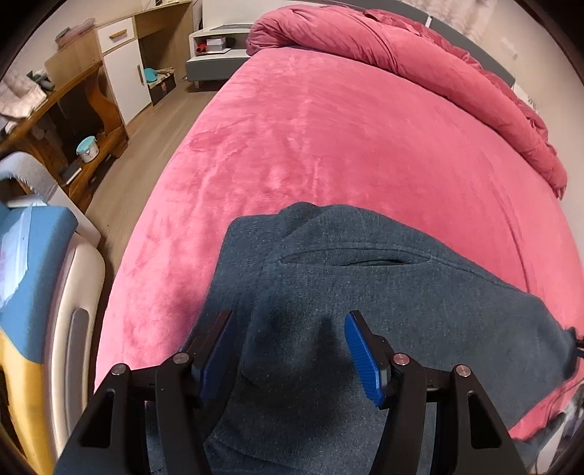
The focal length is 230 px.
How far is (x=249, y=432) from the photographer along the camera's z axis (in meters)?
0.122

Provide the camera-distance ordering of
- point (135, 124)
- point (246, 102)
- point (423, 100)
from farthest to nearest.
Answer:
point (135, 124) → point (423, 100) → point (246, 102)

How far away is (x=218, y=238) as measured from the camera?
0.658ft

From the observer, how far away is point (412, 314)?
6.35 inches

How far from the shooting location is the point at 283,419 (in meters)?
0.127

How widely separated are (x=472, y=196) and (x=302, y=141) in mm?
288

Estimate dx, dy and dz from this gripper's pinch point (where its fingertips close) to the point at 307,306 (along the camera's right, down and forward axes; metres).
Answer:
(0.012, 0.003, 0.029)

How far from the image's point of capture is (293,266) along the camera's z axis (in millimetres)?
170

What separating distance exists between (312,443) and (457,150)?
0.513m

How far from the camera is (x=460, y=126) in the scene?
39.2cm

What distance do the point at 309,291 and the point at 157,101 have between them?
1760 millimetres

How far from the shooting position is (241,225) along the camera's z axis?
19.5 centimetres

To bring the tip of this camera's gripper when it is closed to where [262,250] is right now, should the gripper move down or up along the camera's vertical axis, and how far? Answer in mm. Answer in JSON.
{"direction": "up", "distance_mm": 38}

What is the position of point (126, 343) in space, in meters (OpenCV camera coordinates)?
(-0.152, 0.082, 0.152)

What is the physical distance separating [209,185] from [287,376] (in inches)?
8.02

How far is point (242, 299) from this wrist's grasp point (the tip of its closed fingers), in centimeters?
4.9

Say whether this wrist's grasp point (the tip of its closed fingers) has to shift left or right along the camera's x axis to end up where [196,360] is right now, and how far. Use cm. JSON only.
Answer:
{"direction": "left", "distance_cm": 3.5}

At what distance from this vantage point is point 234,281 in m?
0.171

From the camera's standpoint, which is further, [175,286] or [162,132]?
[162,132]

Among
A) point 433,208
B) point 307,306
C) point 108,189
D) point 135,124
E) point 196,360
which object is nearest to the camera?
point 196,360

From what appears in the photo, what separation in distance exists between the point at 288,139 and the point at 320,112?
0.325ft

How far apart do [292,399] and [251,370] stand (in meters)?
0.036

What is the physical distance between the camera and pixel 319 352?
0.485 feet

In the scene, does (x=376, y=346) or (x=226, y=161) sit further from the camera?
(x=226, y=161)

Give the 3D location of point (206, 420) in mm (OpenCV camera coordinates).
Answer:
(-63, 125, 124)

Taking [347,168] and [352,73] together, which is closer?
[347,168]

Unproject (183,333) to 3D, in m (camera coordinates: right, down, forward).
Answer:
(-0.089, 0.066, 0.163)
